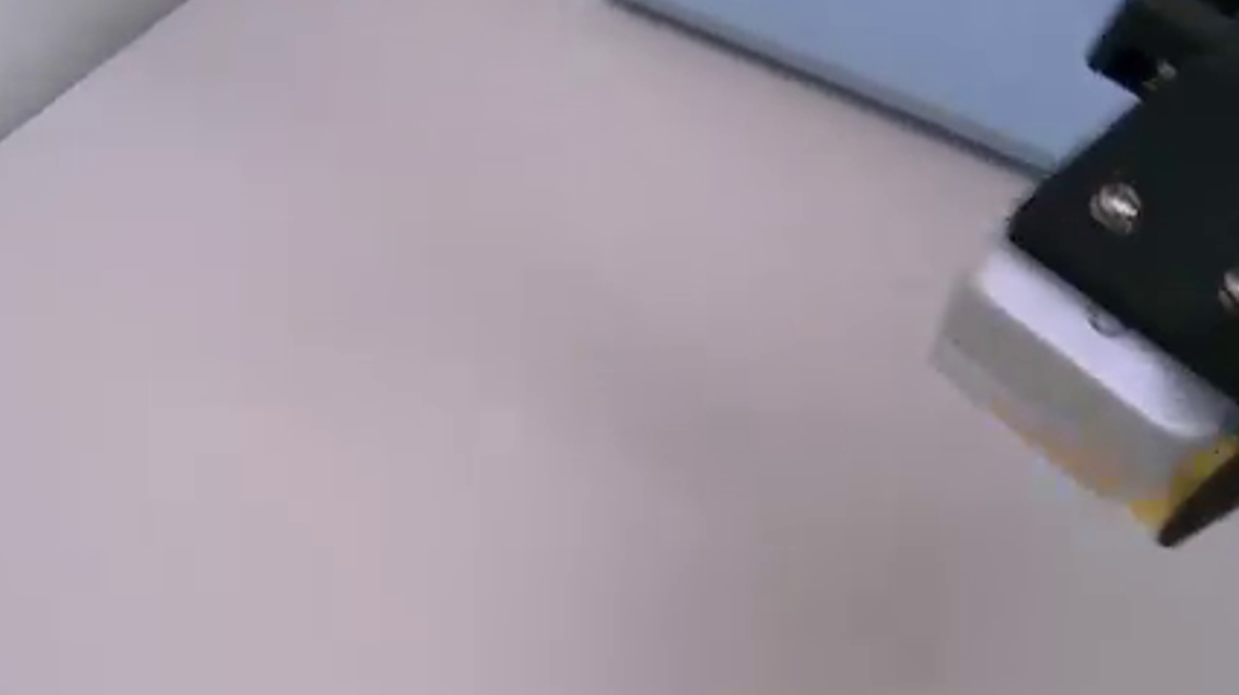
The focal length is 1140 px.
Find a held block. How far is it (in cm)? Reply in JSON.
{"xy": [1097, 396], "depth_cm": 15.8}
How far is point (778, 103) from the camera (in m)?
0.493
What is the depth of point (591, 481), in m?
0.385
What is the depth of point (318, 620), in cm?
35.6
